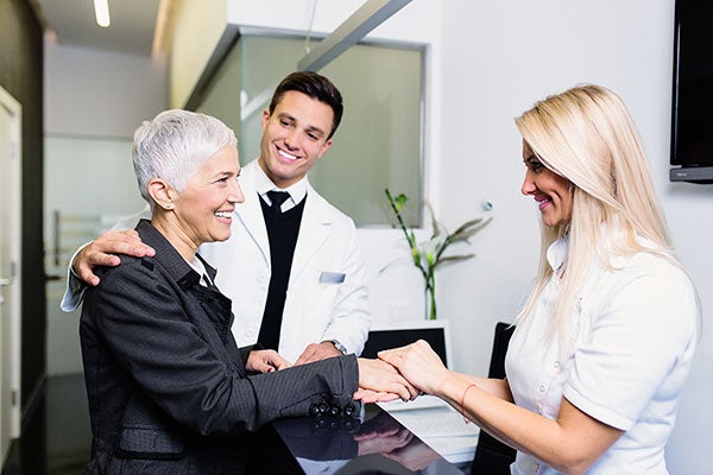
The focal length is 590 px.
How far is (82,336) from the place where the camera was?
117 centimetres

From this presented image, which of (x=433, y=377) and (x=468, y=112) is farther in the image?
(x=468, y=112)

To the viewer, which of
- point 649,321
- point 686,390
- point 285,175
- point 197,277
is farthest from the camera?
point 285,175

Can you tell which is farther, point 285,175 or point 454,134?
point 454,134

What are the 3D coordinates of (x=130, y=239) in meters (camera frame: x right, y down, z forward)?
(-0.46, 0.00, 1.20)

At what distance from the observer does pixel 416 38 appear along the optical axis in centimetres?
291

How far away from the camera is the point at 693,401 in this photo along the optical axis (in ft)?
5.07

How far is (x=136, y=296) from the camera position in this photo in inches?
42.8

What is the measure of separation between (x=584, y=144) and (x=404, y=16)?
1947mm

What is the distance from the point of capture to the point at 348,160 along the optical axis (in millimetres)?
2980

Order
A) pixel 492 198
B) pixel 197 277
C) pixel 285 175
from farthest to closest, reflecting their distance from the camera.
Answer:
pixel 492 198
pixel 285 175
pixel 197 277

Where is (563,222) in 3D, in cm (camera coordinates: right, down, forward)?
(46, -3, 131)

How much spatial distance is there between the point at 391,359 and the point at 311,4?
2.02 metres

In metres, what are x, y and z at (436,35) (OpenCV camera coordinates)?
(0.40, -1.01, 2.93)

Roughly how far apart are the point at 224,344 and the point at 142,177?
16.2 inches

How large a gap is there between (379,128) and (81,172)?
14.0ft

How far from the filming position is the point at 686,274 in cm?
111

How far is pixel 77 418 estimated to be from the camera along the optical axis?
448cm

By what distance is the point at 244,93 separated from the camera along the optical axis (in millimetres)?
2889

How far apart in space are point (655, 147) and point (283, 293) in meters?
1.26

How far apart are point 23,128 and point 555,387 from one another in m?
4.40

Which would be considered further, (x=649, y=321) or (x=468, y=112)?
(x=468, y=112)

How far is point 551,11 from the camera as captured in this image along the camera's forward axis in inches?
83.9
